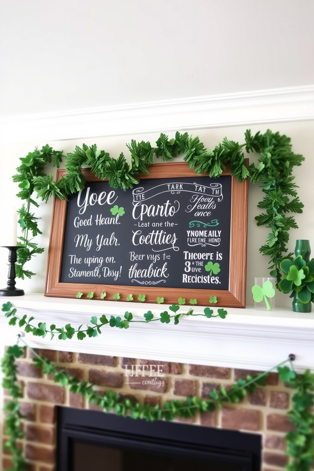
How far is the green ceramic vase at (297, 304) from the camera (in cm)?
129.2
